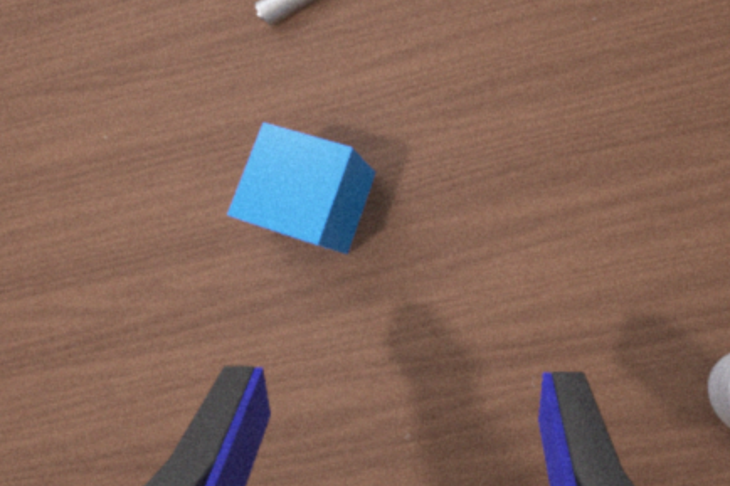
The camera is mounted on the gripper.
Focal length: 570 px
In the wrist cam, what up/down offset separates the end effector's pointing axis from the cube located at (303,187)?
Up 2.5 centimeters.

How big is the gap between the gripper tips and point (46,71)?
21.4 centimeters.

How far past the fingertips, in the pointing direction, is the cube located at (303,187)?
5.9 centimeters.

Robot, is point (357,439) under 4 centimeters from your finger tips? True or false?
False.

Is the gripper currently to the right of the cube located at (303,187), so that it must move left? True or false?
True.

